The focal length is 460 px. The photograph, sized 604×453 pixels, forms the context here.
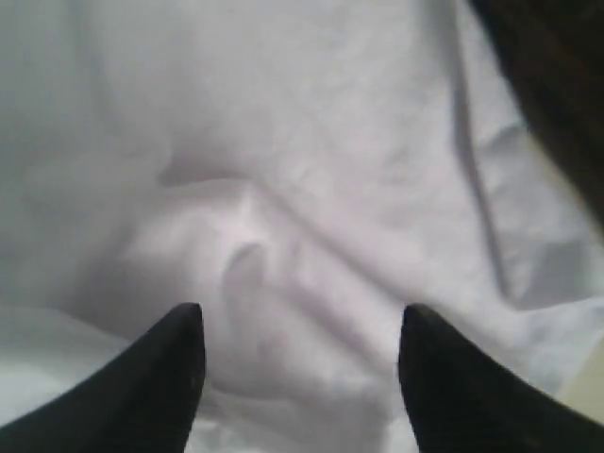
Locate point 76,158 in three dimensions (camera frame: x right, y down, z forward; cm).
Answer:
(-8.7, -2.0, 18.3)

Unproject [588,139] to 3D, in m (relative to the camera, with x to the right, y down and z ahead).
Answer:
(0.123, -0.029, 0.200)

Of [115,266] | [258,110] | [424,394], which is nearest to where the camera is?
[424,394]

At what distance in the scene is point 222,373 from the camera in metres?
0.175

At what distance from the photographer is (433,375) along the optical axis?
0.095 meters

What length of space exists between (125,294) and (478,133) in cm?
16.9

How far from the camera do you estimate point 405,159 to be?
0.209m

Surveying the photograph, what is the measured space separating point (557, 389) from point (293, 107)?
161 millimetres

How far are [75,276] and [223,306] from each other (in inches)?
2.17

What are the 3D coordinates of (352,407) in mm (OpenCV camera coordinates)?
(20, 76, 178)

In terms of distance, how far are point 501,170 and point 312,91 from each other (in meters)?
0.094

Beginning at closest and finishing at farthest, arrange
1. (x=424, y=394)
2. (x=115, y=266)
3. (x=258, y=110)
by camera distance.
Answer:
(x=424, y=394)
(x=115, y=266)
(x=258, y=110)

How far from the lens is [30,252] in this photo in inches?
6.81

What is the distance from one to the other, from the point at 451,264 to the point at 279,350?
8.1cm

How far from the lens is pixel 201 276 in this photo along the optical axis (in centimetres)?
18.1

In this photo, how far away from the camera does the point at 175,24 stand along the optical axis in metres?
0.210

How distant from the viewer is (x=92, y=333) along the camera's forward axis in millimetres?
170

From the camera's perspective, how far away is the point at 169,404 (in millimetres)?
92

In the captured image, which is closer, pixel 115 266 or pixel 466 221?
pixel 115 266

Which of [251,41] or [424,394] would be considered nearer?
[424,394]

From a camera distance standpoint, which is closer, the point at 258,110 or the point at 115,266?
the point at 115,266

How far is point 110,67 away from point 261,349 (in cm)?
13.3

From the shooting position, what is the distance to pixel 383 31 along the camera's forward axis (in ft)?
0.741
